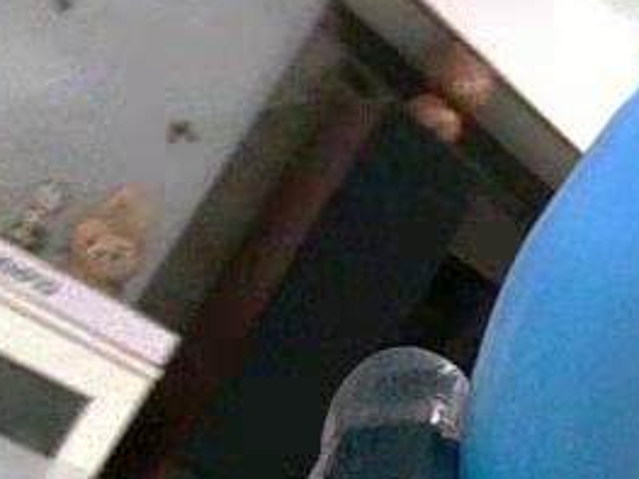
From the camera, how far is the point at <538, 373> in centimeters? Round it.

The camera is 7 centimetres from the point at <538, 373>.

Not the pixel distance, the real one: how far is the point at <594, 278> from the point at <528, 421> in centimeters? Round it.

My estimate is 1 centimetre.

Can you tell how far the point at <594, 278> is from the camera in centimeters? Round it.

Looks like 6 centimetres.

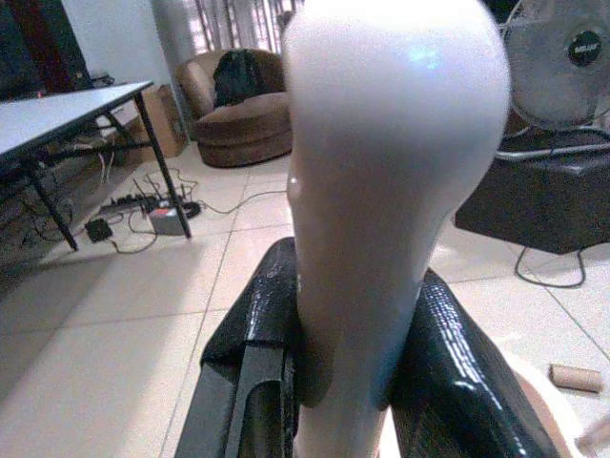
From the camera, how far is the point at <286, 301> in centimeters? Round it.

The camera is 6 centimetres from the point at <286, 301>.

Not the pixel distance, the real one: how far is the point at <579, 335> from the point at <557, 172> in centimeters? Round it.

My estimate is 47 centimetres.

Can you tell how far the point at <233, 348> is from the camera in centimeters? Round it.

Looks like 6 centimetres.

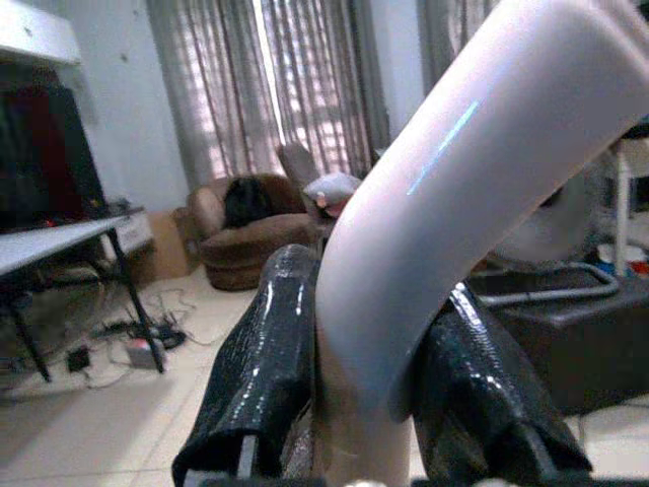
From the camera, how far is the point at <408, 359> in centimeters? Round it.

The camera is 7 centimetres from the point at <408, 359>.

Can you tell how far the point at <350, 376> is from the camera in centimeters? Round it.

Looks like 7 centimetres.

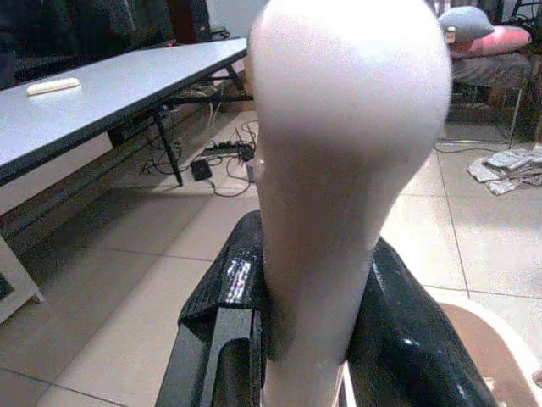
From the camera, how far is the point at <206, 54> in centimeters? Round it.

The camera is 105 centimetres from the point at <206, 54>.

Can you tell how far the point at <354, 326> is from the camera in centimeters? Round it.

Looks like 7 centimetres.

